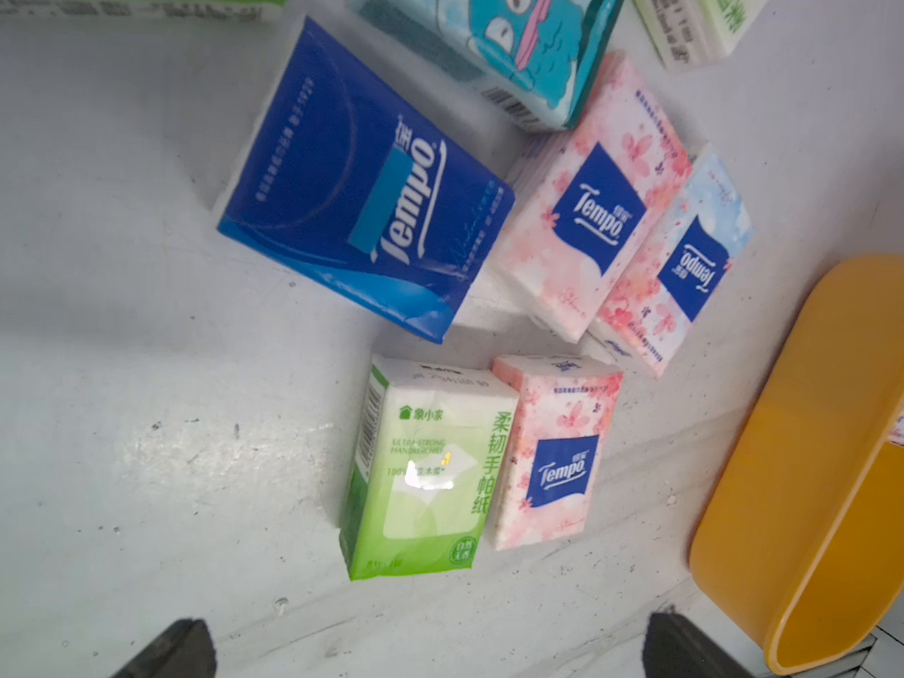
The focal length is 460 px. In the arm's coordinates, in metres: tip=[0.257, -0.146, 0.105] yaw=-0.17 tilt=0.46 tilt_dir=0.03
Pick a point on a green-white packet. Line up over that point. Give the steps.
Green-white packet: pixel (436, 420)
Spot straight below the gripper: (302, 431)
Offset right in the image ≈ 0.038 m
Offset up in the image ≈ 0.011 m
Image right, in the arm's axes = (cos(yaw), sin(yaw)) = (cos(-0.17), sin(-0.17)) = (0.986, -0.169)
Image up, in the arm's axes = (-sin(yaw), cos(yaw)) = (0.169, 0.986)
Move = offset right · image right + offset up · image up = 0.038 · (0.986, -0.169) + 0.011 · (0.169, 0.986) = (0.039, 0.004) m
Target = tip + move = (0.257, -0.146) + (0.039, 0.004) = (0.296, -0.142) m
Distance to move = √(0.039² + 0.004²) = 0.039 m
Already lined up (within 0.02 m)? 0.039 ≥ 0.02, so no
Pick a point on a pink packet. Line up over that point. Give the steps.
Pink packet: pixel (596, 179)
Spot straight below the gripper: (302, 431)
Offset right in the image ≈ 0.092 m
Offset up in the image ≈ 0.080 m
Image right, in the arm's axes = (cos(yaw), sin(yaw)) = (cos(-0.17), sin(-0.17)) = (0.986, -0.169)
Image up, in the arm's axes = (-sin(yaw), cos(yaw)) = (0.169, 0.986)
Move = offset right · image right + offset up · image up = 0.092 · (0.986, -0.169) + 0.080 · (0.169, 0.986) = (0.104, 0.063) m
Target = tip + move = (0.257, -0.146) + (0.104, 0.063) = (0.361, -0.083) m
Distance to move = √(0.104² + 0.063²) = 0.122 m
Already lined up (within 0.02 m)? 0.122 ≥ 0.02, so no
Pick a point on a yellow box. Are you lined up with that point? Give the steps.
Yellow box: pixel (825, 512)
Spot straight below the gripper: (302, 431)
Offset right in the image ≈ 0.231 m
Offset up in the image ≈ -0.062 m
Image right, in the arm's axes = (cos(yaw), sin(yaw)) = (cos(-0.17), sin(-0.17)) = (0.986, -0.169)
Image up, in the arm's axes = (-sin(yaw), cos(yaw)) = (0.169, 0.986)
Move = offset right · image right + offset up · image up = 0.231 · (0.986, -0.169) + (-0.062) · (0.169, 0.986) = (0.217, -0.100) m
Target = tip + move = (0.257, -0.146) + (0.217, -0.100) = (0.474, -0.246) m
Distance to move = √(0.217² + (-0.100)²) = 0.239 m
Lined up (within 0.02 m)? 0.239 ≥ 0.02, so no
